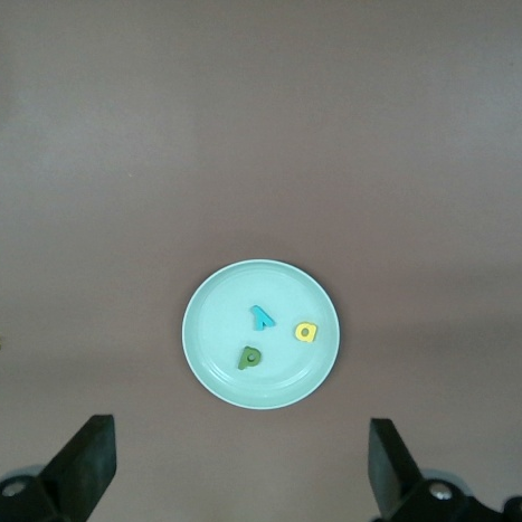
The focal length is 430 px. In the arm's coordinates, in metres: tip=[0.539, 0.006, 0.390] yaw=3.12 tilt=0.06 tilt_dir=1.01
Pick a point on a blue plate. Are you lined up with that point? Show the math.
Blue plate: pixel (255, 351)
Spot straight below the gripper: (271, 267)
Offset right in the image ≈ -0.023 m
Offset up in the image ≈ -0.114 m
Image right, in the arm's axes = (cos(yaw), sin(yaw)) = (cos(3.12), sin(3.12)) = (-1.000, 0.022)
Image up, in the arm's axes = (-sin(yaw), cos(yaw)) = (-0.022, -1.000)
Move = offset right × image right + offset up × image up = -0.023 × (-1.000, 0.022) + (-0.114) × (-0.022, -1.000) = (0.026, 0.113) m
Goal = tip + move = (0.539, 0.006) + (0.026, 0.113) = (0.565, 0.119) m
Length of the move = √(0.026² + 0.113²) = 0.116 m
Lined up (within 0.02 m)? 0.116 ≥ 0.02, so no
